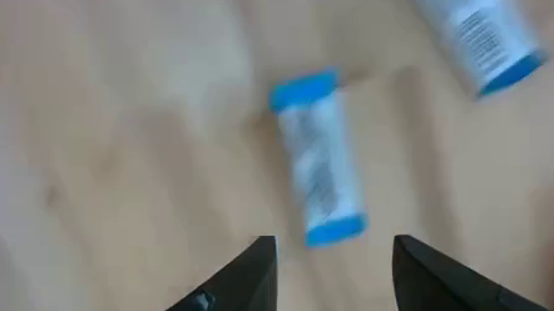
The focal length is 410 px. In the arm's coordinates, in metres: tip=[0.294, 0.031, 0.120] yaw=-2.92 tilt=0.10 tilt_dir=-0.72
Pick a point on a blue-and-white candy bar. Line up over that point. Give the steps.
Blue-and-white candy bar: at (317, 159)
Spot straight below the gripper: (338, 163)
Gap right in the picture ≈ -0.011 m
Gap up in the picture ≈ 0.001 m
Picture right, in the arm's axes = (cos(yaw), sin(yaw)) = (cos(-2.92), sin(-2.92)) = (-0.976, -0.220)
Picture up, in the arm's axes = (-sin(yaw), cos(yaw)) = (0.220, -0.976)
Move = gap right × picture right + gap up × picture up = -0.011 × (-0.976, -0.220) + 0.001 × (0.220, -0.976) = (0.011, 0.001) m
Target = tip + move = (0.294, 0.031) + (0.011, 0.001) = (0.305, 0.032) m
Distance to move = √(0.011² + 0.001²) = 0.011 m
Already lined up (within 0.02 m)? 0.011 < 0.02, so yes
